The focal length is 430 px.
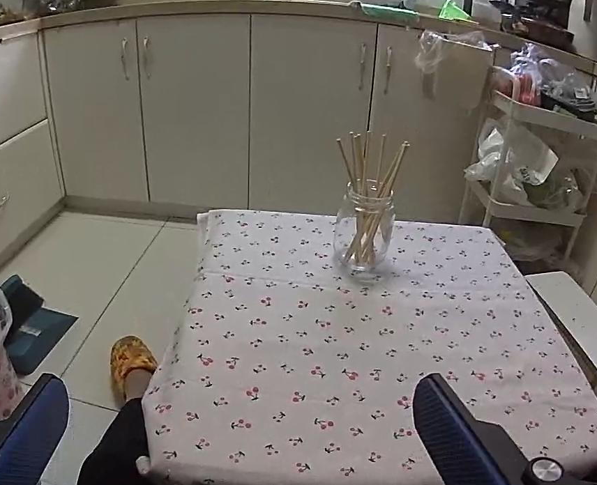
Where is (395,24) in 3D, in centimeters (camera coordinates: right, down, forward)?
(30.1, -63.6, 113.0)

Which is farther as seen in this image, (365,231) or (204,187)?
(204,187)

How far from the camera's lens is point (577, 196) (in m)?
1.030

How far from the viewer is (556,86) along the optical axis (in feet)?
3.254

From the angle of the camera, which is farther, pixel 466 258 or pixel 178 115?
pixel 178 115

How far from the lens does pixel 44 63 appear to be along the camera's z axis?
1.248 meters

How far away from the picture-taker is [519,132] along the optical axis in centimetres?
104.6

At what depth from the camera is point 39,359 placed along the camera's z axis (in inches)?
36.06

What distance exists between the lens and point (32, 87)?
1.217 metres

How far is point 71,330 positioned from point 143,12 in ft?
3.276

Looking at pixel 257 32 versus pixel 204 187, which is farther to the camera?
pixel 204 187

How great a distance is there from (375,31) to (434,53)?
197 millimetres

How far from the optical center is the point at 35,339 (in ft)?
2.976

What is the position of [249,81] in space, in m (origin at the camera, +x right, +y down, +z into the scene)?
(-0.142, -0.503, 1.268)

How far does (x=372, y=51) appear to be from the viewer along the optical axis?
118.3 cm

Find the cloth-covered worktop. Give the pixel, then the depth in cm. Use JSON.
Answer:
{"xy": [353, 383], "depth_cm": 45.2}

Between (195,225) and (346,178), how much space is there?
0.574 meters

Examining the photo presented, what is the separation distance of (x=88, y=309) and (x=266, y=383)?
888 mm
